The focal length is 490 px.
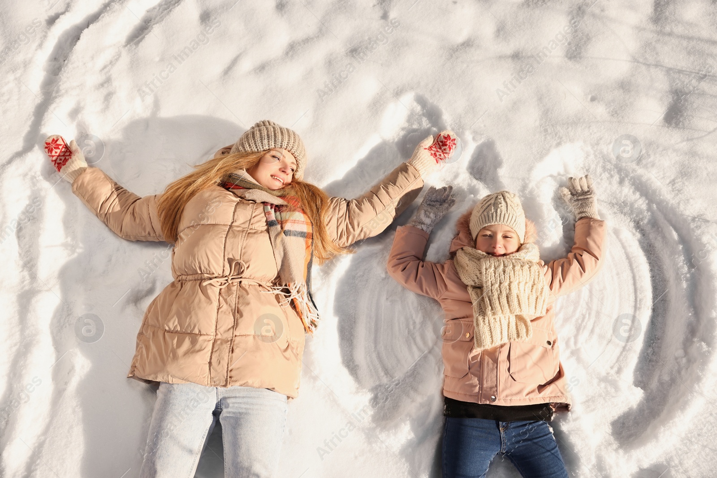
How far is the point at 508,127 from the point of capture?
10.2 ft

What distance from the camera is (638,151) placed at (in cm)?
303

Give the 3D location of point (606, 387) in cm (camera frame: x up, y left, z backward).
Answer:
(-85, -142, -280)

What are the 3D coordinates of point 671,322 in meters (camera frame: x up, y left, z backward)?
(-0.49, -1.83, -2.88)

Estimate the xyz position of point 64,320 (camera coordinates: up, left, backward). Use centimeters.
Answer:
(-49, 177, -295)

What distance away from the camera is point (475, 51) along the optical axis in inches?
128

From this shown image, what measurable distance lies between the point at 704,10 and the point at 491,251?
221 centimetres

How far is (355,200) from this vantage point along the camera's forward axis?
9.66 ft

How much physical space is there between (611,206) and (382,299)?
1517 millimetres

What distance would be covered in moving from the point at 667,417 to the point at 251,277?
241 centimetres

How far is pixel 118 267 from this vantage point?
3.07 meters

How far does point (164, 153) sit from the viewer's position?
3.26m

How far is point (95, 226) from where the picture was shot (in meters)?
3.12

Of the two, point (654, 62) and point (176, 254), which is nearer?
point (176, 254)

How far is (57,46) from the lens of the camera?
346cm

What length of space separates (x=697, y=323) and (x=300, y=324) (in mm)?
2273

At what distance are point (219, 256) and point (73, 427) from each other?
1341mm

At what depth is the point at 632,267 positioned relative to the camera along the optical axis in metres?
2.93

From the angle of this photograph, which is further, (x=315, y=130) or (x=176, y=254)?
(x=315, y=130)

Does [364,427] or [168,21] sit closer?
[364,427]

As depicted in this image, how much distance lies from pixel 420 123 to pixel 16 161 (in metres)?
2.62
